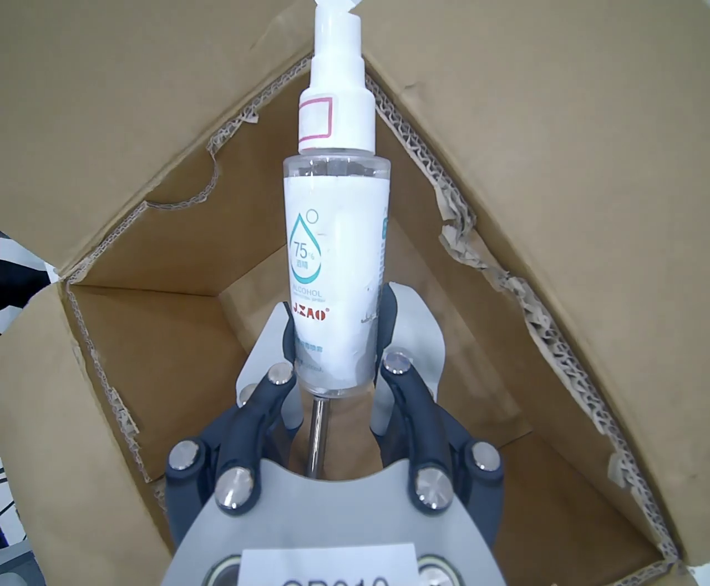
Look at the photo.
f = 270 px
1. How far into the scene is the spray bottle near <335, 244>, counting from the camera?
88 millimetres.
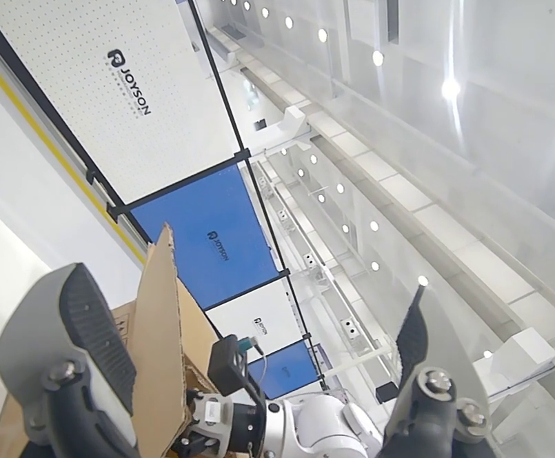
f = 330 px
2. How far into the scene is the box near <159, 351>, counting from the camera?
243 millimetres.
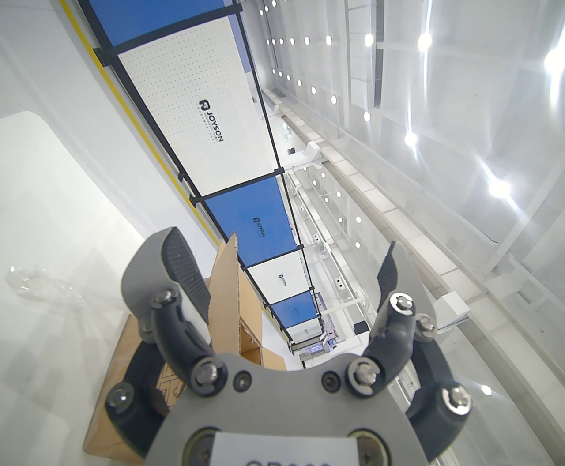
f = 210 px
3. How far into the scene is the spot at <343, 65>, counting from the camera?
9419 millimetres.
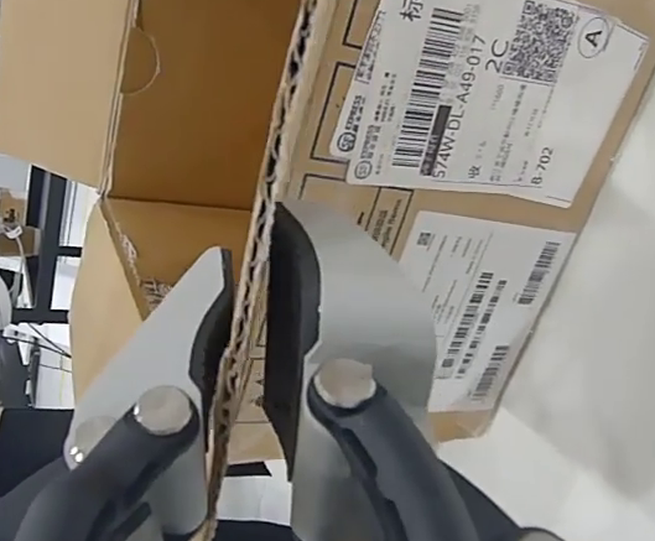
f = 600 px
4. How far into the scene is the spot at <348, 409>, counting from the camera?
82 millimetres.
